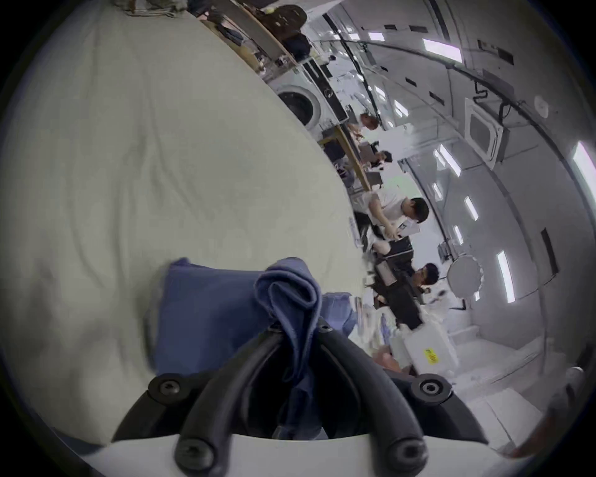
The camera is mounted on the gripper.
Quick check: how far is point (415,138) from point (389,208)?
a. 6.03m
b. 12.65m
a
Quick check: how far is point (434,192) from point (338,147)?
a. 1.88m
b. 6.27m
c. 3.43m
b
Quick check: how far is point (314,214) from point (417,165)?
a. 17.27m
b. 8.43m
b
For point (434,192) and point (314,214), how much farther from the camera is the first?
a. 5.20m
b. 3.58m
a
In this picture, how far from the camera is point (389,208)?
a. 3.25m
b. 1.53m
b
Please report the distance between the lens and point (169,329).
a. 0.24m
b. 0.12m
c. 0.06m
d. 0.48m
b
